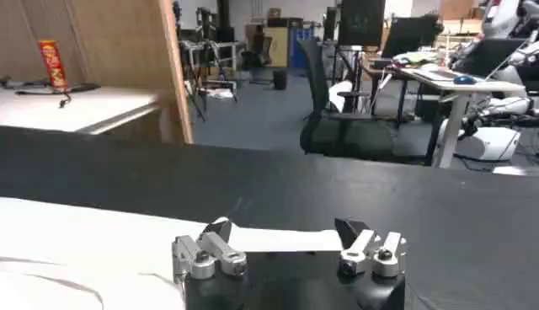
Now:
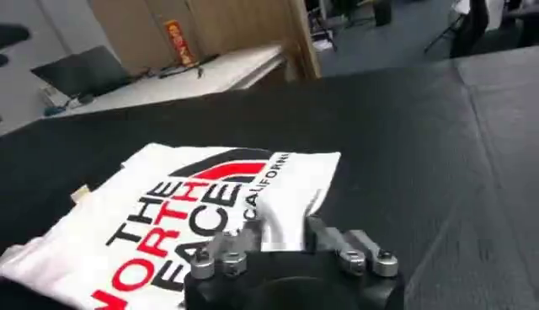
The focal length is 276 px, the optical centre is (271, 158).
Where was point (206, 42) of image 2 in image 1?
[88, 70]
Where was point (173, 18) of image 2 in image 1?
[53, 39]
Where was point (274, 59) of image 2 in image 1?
[146, 106]
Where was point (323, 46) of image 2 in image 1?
[226, 95]
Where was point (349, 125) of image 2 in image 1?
[142, 187]
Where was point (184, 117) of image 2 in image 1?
[12, 150]
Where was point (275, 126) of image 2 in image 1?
[90, 177]
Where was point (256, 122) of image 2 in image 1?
[77, 170]
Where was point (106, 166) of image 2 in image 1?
out of view
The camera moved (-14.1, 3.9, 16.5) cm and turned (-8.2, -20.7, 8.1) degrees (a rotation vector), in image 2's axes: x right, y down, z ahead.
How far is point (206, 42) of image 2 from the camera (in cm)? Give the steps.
Match in image 1: (88, 70)
Lens distortion: small
With the camera's turn undone = (88, 70) rotated by (8.2, 20.7, -8.1) degrees = (192, 60)
Parallax in y = 60 - 42 = 18 px
Pixels from centre = 60 - 158 = -98 px
Depth = (focal length * move down - pixels from centre * move ahead) / parallax = (276 * 3.9 - (-98) * 16.5) / 18 = (1076.4 - (-1617)) / 18 = 2693.4 / 18 = 149.6 cm
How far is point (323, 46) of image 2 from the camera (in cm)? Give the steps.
Match in image 1: (226, 95)
Lens distortion: small
With the camera's turn undone = (226, 95) rotated by (8.2, 20.7, -8.1) degrees = (315, 52)
Parallax in x = 315 - 323 = -8 px, too small to triangulate
Depth by eye ~ 444.6 cm
